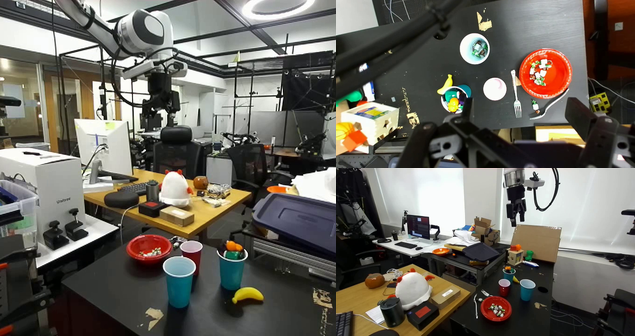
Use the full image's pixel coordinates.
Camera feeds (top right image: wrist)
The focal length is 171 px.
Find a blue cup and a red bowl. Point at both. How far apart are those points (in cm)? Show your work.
Blue cup: pixel (464, 49), depth ≈ 58.6 cm
Red bowl: pixel (559, 74), depth ≈ 63.0 cm
Gap across the image ≈ 35.0 cm
Depth gap = 63.0 − 58.6 = 4.4 cm
Total distance = √(gap across the image² + depth gap²) = √(35.0² + 4.4²) = 35.3 cm
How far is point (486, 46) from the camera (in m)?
0.633
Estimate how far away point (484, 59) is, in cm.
55.4
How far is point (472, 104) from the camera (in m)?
0.141
